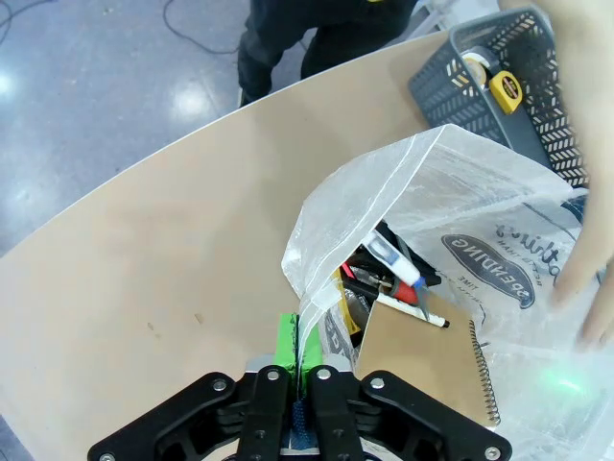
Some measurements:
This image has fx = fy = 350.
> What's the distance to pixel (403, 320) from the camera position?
I'd estimate 35 cm.
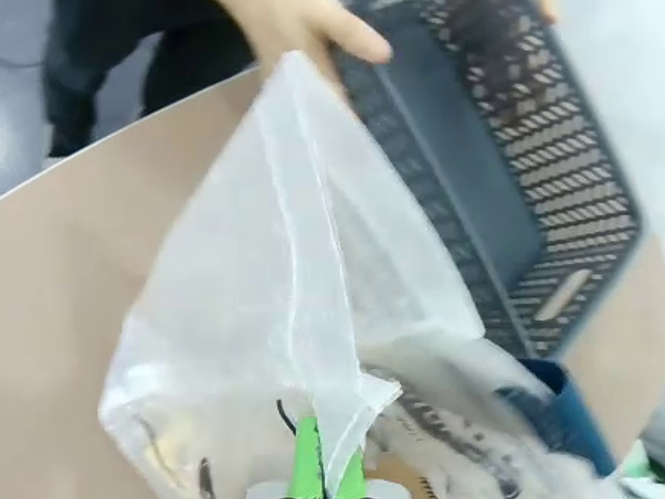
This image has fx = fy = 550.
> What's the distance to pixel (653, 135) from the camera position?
I'd estimate 110 cm.
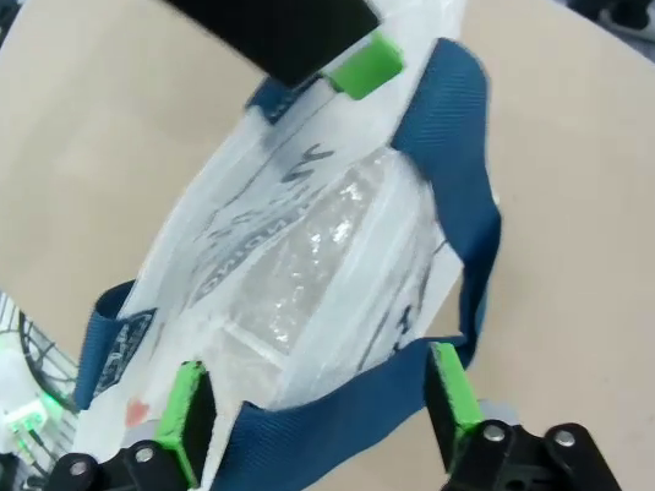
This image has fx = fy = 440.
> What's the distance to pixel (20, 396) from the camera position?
I'd estimate 59 cm.
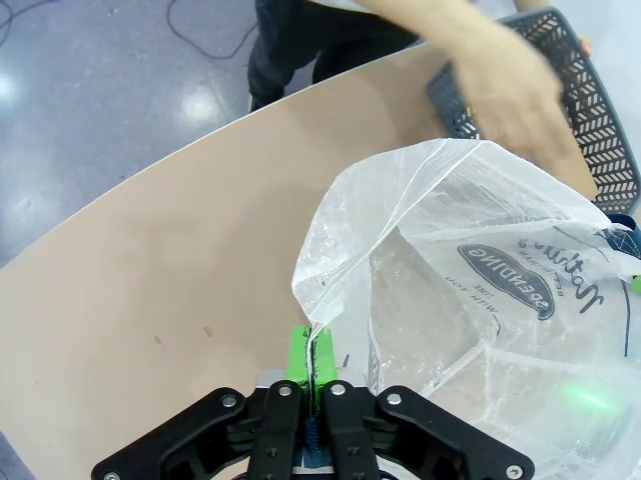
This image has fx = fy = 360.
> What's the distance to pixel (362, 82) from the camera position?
I'd estimate 42 cm.
